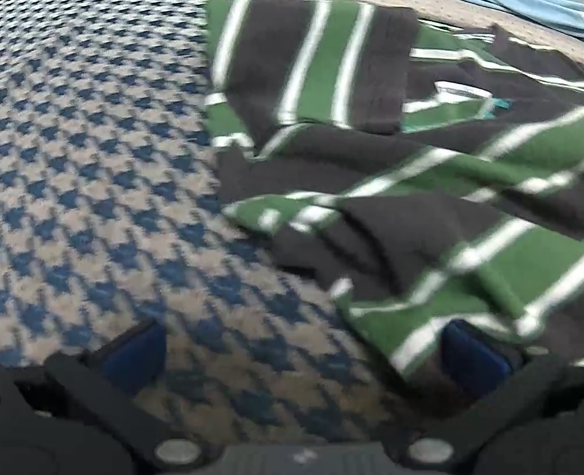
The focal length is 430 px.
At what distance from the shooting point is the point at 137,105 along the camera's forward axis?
257 mm

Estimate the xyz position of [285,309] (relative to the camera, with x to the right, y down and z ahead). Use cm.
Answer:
(-0.3, 2.9, 17.2)

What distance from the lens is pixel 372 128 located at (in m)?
0.234

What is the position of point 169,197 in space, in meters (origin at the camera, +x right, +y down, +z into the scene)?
(-0.062, -0.020, 0.208)

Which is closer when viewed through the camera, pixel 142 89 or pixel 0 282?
pixel 0 282

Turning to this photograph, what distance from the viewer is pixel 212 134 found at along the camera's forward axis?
0.719ft

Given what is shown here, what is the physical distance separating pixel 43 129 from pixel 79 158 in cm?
4.7

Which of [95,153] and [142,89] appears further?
[142,89]

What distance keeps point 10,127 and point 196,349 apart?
0.210 meters

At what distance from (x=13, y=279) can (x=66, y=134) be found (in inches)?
4.31

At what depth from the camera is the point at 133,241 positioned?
18.8 cm

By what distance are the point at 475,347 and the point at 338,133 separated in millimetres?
136

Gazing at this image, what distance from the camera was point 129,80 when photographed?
0.274 metres

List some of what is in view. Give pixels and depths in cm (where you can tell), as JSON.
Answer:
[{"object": "houndstooth bed cover", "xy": [24, 174], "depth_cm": 21.2}, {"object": "striped shirt", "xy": [465, 197]}]

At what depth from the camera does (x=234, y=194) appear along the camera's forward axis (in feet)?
0.669

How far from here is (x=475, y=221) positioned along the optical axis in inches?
6.33

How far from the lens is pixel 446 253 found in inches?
6.05

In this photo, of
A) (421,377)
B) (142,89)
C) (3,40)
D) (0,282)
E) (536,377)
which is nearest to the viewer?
(536,377)
